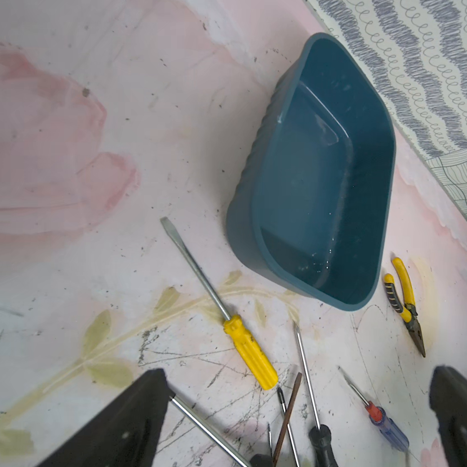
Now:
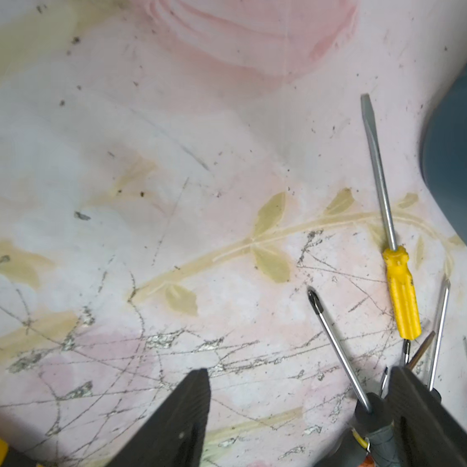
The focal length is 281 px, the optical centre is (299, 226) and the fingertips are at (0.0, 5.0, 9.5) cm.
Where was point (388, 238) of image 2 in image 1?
[222, 312]
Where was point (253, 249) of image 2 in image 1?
[86, 366]
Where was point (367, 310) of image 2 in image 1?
[227, 378]
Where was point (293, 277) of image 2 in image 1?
[137, 376]
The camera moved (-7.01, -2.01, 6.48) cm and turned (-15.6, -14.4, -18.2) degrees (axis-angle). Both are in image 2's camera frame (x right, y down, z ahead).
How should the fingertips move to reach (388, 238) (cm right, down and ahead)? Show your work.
In image 1: (222, 312)
Lens distortion: small
With the camera's turn undone = (222, 312) rotated by (15.6, 14.4, 18.2) degrees = (286, 217)
Parallax in x = 286 − 388 = -102 px
Pixels from centre = 286 − 299 = -13 px
Depth = (focal length × move right − pixels from centre × move ahead) / parallax = (281 × (-7.01) − (-13) × 6.48) / (-102) = (-1969.81 − (-84.24)) / (-102) = -1885.57 / (-102) = 18.5 cm
Right of the camera = (x − centre x) × depth / focal length = (388 − 299) × 18.5 / 281 = 5.9 cm
Down from the camera = (y − centre y) × depth / focal length = (238 − 226) × 18.5 / 281 = 0.8 cm
From the fingertips = (right, down, depth) − fingertips = (5.9, 0.8, 18.5) − (0.0, 5.0, 9.5) = (5.9, -4.2, 9.0) cm
Is that point where the fingertips would close? no
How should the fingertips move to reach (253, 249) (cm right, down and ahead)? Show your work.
In image 1: (86, 366)
Lens distortion: small
With the camera's turn undone = (86, 366) rotated by (15.6, 14.4, 18.2) degrees = (174, 221)
Parallax in x = 174 − 253 = -79 px
Pixels from centre = 174 − 299 = -125 px
Depth = (focal length × move right − pixels from centre × move ahead) / parallax = (281 × (-7.01) − (-125) × 6.48) / (-79) = (-1969.81 − (-810)) / (-79) = -1159.81 / (-79) = 14.7 cm
Right of the camera = (x − centre x) × depth / focal length = (253 − 299) × 14.7 / 281 = -2.4 cm
Down from the camera = (y − centre y) × depth / focal length = (249 − 226) × 14.7 / 281 = 1.2 cm
From the fingertips = (right, down, depth) − fingertips = (-2.4, 1.2, 14.7) − (0.0, 5.0, 9.5) = (-2.4, -3.8, 5.2) cm
Is that point where the fingertips would close? no
